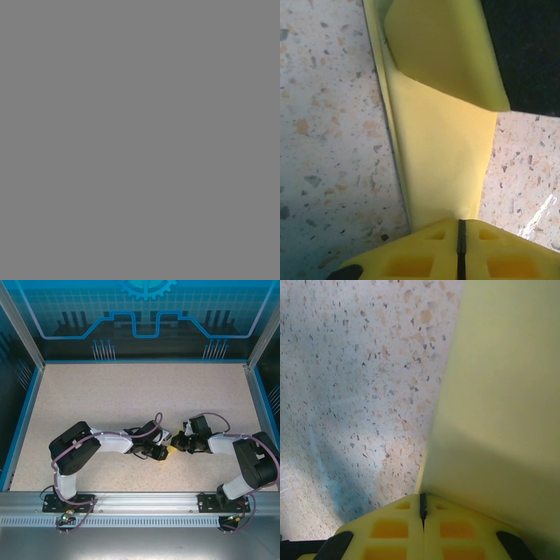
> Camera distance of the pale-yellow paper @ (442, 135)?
Estimated at 89 mm.
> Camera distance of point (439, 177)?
Estimated at 90 mm.
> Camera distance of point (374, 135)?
Estimated at 83 mm.
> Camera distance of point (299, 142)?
Estimated at 76 mm.
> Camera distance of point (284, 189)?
Estimated at 76 mm.
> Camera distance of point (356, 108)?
Estimated at 81 mm.
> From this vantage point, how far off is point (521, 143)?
Somewhere near 105 mm.
